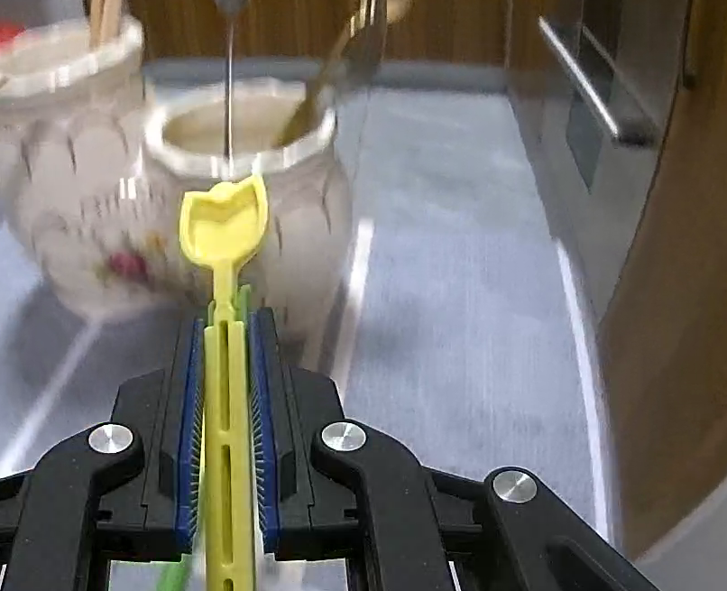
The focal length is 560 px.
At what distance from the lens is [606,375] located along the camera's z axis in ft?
2.468

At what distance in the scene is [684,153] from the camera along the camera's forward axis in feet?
1.739

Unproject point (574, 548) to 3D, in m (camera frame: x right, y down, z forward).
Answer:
(0.032, 0.037, 0.071)

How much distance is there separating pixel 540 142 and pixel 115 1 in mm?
1160

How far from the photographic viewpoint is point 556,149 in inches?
42.96

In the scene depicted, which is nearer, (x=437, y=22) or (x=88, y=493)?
(x=88, y=493)

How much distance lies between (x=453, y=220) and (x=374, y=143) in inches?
14.36

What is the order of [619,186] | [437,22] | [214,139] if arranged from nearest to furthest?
[214,139], [619,186], [437,22]

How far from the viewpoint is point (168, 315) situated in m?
0.272

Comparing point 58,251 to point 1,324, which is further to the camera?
point 1,324

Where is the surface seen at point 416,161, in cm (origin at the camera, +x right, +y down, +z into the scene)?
(13.8, -33.0, 136.7)

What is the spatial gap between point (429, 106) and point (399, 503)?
163.1 cm

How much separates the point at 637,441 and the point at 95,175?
654 mm

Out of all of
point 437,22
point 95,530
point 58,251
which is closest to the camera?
point 95,530

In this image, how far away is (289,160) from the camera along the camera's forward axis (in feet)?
0.660

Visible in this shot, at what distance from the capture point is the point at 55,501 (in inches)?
2.55

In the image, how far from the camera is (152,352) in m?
0.255

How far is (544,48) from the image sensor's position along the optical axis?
1134 mm

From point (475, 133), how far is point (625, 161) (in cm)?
80.6

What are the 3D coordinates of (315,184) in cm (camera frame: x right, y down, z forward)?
(-1.9, -4.4, 21.7)

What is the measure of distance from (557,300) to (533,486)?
21.9 cm

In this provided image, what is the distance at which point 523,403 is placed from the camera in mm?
240

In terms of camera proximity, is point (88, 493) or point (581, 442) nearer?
point (88, 493)
